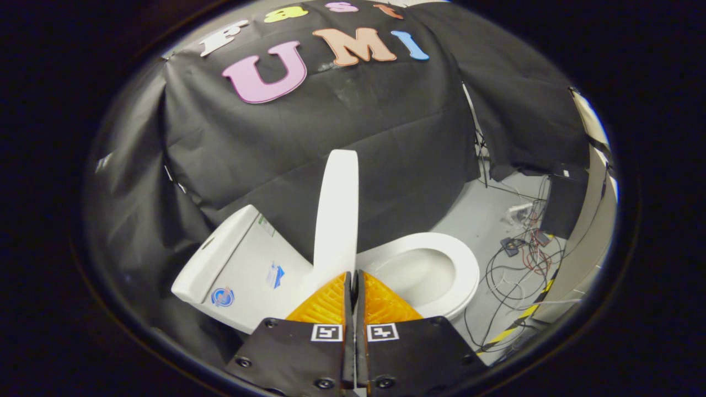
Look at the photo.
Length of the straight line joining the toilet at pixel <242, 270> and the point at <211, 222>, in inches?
14.7
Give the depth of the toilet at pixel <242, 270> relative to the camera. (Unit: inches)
10.7
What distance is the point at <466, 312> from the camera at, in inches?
18.7
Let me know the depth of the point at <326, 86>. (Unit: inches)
20.3
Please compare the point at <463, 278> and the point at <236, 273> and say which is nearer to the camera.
point at <236, 273>
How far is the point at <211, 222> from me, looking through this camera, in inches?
19.0
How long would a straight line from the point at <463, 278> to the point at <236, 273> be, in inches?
17.6
